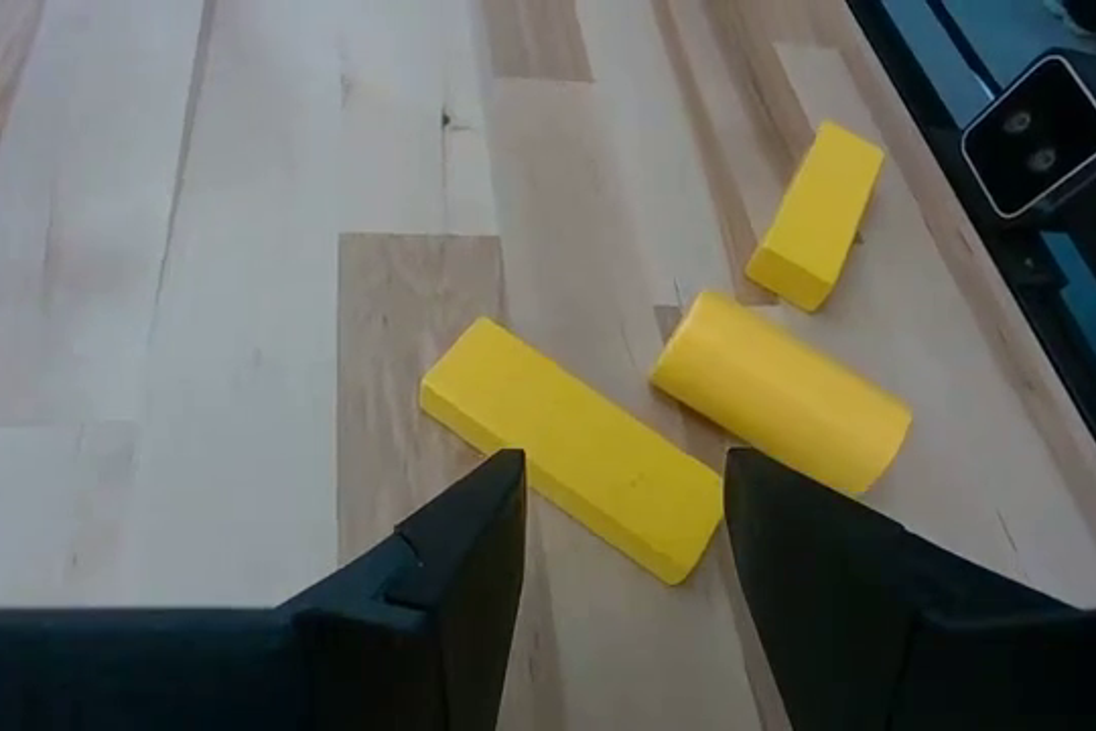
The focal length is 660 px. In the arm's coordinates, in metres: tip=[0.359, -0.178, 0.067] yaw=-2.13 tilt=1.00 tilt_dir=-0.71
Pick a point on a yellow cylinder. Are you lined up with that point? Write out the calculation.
Yellow cylinder: pixel (782, 392)
Going straight down, the gripper lands at: (557, 586)
Error right in the picture: about 0.048 m
Error up in the picture: about 0.040 m
Picture right, in the arm's axes = (cos(yaw), sin(yaw)) = (cos(-2.13), sin(-2.13)) = (-0.531, -0.848)
Picture up, in the arm's axes = (-sin(yaw), cos(yaw)) = (0.848, -0.531)
Move = error right * picture right + error up * picture up = 0.048 * (-0.531, -0.848) + 0.040 * (0.848, -0.531) = (0.008, -0.062) m
Goal = tip + move = (0.359, -0.178) + (0.008, -0.062) = (0.367, -0.240) m
Length of the move = sqrt(0.008^2 + (-0.062)^2) = 0.063 m
Lined up (within 0.02 m)? 0.063 >= 0.02, so no
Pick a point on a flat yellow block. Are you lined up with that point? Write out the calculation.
Flat yellow block: pixel (567, 447)
Going straight down, the gripper lands at: (557, 586)
Error right in the picture: about -0.002 m
Error up in the picture: about 0.026 m
Picture right, in the arm's axes = (cos(yaw), sin(yaw)) = (cos(-2.13), sin(-2.13)) = (-0.531, -0.848)
Picture up, in the arm's axes = (-sin(yaw), cos(yaw)) = (0.848, -0.531)
Move = error right * picture right + error up * picture up = -0.002 * (-0.531, -0.848) + 0.026 * (0.848, -0.531) = (0.023, -0.012) m
Goal = tip + move = (0.359, -0.178) + (0.023, -0.012) = (0.382, -0.190) m
Length of the move = sqrt(0.023^2 + (-0.012)^2) = 0.026 m
Lined up (within 0.02 m)? 0.026 >= 0.02, so no
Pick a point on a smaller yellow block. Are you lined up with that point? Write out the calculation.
Smaller yellow block: pixel (814, 214)
Going straight down, the gripper lands at: (557, 586)
Error right in the picture: about 0.079 m
Error up in the picture: about 0.115 m
Picture right, in the arm's axes = (cos(yaw), sin(yaw)) = (cos(-2.13), sin(-2.13)) = (-0.531, -0.848)
Picture up, in the arm's axes = (-sin(yaw), cos(yaw)) = (0.848, -0.531)
Move = error right * picture right + error up * picture up = 0.079 * (-0.531, -0.848) + 0.115 * (0.848, -0.531) = (0.056, -0.128) m
Goal = tip + move = (0.359, -0.178) + (0.056, -0.128) = (0.415, -0.306) m
Length of the move = sqrt(0.056^2 + (-0.128)^2) = 0.140 m
Lined up (within 0.02 m)? 0.140 >= 0.02, so no
